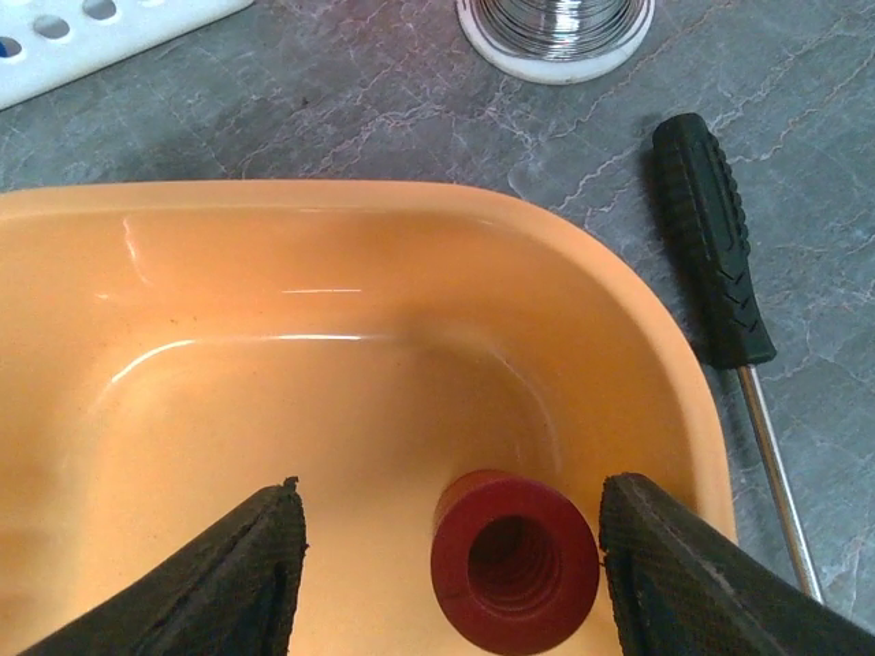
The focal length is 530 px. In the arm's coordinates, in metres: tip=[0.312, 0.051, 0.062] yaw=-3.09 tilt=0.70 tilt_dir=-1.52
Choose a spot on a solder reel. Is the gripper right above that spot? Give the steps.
Solder reel: pixel (554, 21)
Where the gripper would land: (439, 508)
Offset right in the picture ~ 0.034 m
Offset up in the picture ~ 0.135 m
Picture right, in the arm's axes = (cos(yaw), sin(yaw)) = (cos(-3.09), sin(-3.09)) = (-0.999, -0.052)
Picture up, in the arm's axes = (-sin(yaw), cos(yaw)) = (0.052, -0.999)
Move = offset right * picture right + offset up * picture up = 0.034 * (-0.999, -0.052) + 0.135 * (0.052, -0.999) = (-0.027, -0.137) m
New position = tip + move = (0.312, 0.051) + (-0.027, -0.137) = (0.285, -0.086) m
Length of the move = sqrt((-0.027)**2 + (-0.137)**2) = 0.140 m
Lined up (within 0.02 m)? 0.140 >= 0.02, so no
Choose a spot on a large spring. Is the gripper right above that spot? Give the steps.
Large spring: pixel (516, 561)
Where the gripper would land: (439, 508)
Offset right in the picture ~ 0.015 m
Offset up in the picture ~ -0.012 m
Picture right, in the arm's axes = (cos(yaw), sin(yaw)) = (cos(-3.09), sin(-3.09)) = (-0.999, -0.052)
Picture up, in the arm's axes = (-sin(yaw), cos(yaw)) = (0.052, -0.999)
Move = offset right * picture right + offset up * picture up = 0.015 * (-0.999, -0.052) + (-0.012) * (0.052, -0.999) = (-0.016, 0.011) m
New position = tip + move = (0.312, 0.051) + (-0.016, 0.011) = (0.296, 0.062) m
Length of the move = sqrt((-0.016)**2 + 0.011**2) = 0.019 m
Lined up (within 0.02 m)? 0.019 < 0.02, so yes
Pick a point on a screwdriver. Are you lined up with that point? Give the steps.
Screwdriver: pixel (711, 233)
Where the gripper would land: (439, 508)
Offset right in the picture ~ 0.073 m
Offset up in the picture ~ 0.067 m
Picture right, in the arm's axes = (cos(yaw), sin(yaw)) = (cos(-3.09), sin(-3.09)) = (-0.999, -0.052)
Picture up, in the arm's axes = (-sin(yaw), cos(yaw)) = (0.052, -0.999)
Move = offset right * picture right + offset up * picture up = 0.073 * (-0.999, -0.052) + 0.067 * (0.052, -0.999) = (-0.069, -0.071) m
New position = tip + move = (0.312, 0.051) + (-0.069, -0.071) = (0.243, -0.020) m
Length of the move = sqrt((-0.069)**2 + (-0.071)**2) = 0.099 m
Lined up (within 0.02 m)? 0.099 >= 0.02, so no
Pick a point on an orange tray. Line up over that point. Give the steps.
Orange tray: pixel (275, 343)
Where the gripper would land: (439, 508)
Offset right in the picture ~ -0.047 m
Offset up in the picture ~ 0.039 m
Picture right, in the arm's axes = (cos(yaw), sin(yaw)) = (cos(-3.09), sin(-3.09)) = (-0.999, -0.052)
Picture up, in the arm's axes = (-sin(yaw), cos(yaw)) = (0.052, -0.999)
Move = offset right * picture right + offset up * picture up = -0.047 * (-0.999, -0.052) + 0.039 * (0.052, -0.999) = (0.049, -0.037) m
New position = tip + move = (0.312, 0.051) + (0.049, -0.037) = (0.361, 0.014) m
Length of the move = sqrt(0.049**2 + (-0.037)**2) = 0.061 m
Lined up to begin with (within 0.02 m)? 0.061 >= 0.02, so no
